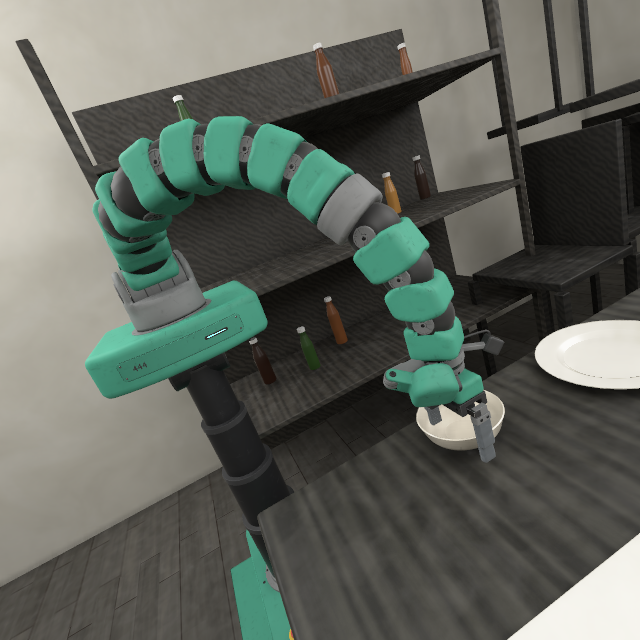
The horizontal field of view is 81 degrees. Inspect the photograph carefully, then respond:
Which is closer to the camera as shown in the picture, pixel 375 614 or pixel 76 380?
pixel 375 614

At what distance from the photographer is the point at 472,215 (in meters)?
2.426

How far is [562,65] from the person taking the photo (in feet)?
8.045

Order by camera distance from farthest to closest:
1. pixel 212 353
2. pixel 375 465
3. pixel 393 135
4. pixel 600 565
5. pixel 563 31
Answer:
1. pixel 563 31
2. pixel 393 135
3. pixel 212 353
4. pixel 375 465
5. pixel 600 565

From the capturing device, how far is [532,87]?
2.400m

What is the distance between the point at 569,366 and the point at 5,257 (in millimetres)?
2060

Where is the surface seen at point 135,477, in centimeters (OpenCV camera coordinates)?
(-97.6, 83.3, 197.1)

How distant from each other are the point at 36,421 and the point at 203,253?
1.119 metres

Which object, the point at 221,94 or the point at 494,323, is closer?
the point at 221,94

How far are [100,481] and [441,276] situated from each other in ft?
6.890

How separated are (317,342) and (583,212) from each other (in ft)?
4.355

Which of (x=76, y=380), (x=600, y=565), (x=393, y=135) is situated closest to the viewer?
(x=600, y=565)

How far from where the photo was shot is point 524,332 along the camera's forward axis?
2376mm

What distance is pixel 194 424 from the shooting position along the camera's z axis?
203.0cm

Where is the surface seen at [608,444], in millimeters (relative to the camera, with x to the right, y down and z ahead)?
(435, 188, 562)

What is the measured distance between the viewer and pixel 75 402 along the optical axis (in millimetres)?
1798

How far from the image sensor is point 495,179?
243.6 centimetres

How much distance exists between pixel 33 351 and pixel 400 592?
6.153 ft

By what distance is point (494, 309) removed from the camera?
1680 mm

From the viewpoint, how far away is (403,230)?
48.3cm

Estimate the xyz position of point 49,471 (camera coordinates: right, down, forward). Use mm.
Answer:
(-1318, 738, 1816)

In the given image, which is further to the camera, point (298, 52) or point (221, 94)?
point (298, 52)

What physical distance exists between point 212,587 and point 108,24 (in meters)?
2.328
